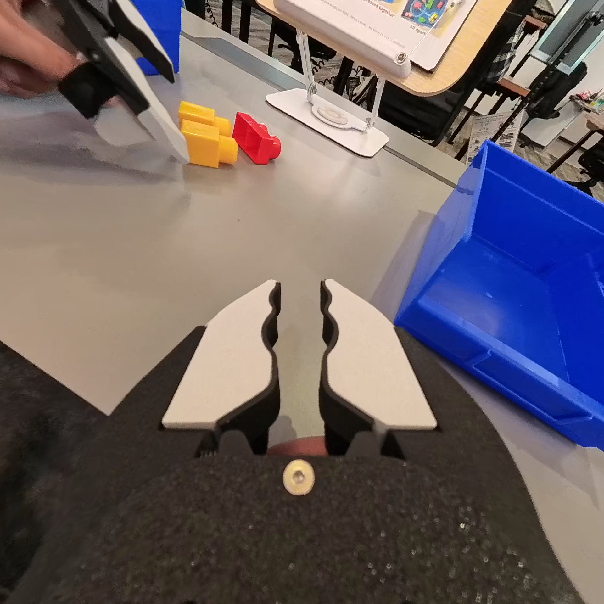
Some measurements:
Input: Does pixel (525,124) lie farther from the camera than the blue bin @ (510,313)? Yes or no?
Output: Yes.
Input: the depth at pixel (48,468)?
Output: 7.2 in.
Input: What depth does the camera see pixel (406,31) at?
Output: 12.8 in.
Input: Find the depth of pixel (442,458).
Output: 2.2 in.
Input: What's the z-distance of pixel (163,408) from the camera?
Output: 2.6 in.
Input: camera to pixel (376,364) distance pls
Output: 3.1 in.
